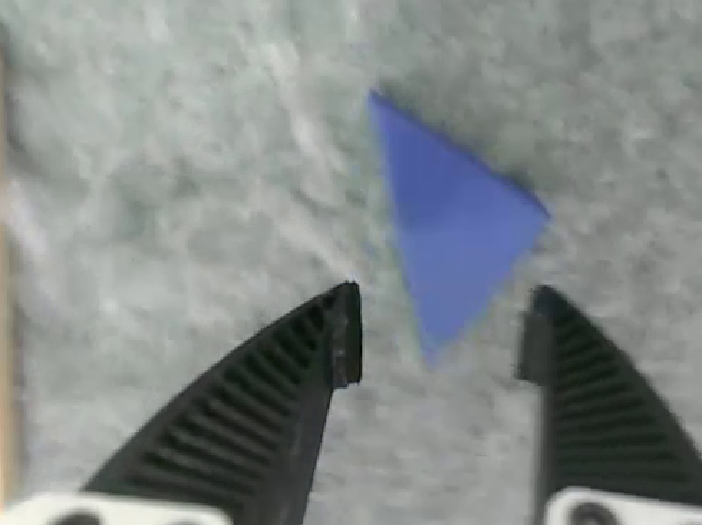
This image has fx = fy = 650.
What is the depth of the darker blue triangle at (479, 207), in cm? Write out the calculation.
True size: about 3.3 cm
Endpoints: (394, 226), (536, 195)
Apparent size = sqrt((536 - 394)^2 + (226 - 195)^2) = 145 px
Depth = focal length * true size / apparent size = 650 * 3.3 / 145 = 14.8 cm
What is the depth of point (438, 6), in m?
0.14
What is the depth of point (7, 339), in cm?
15.8
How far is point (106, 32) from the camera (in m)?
0.14
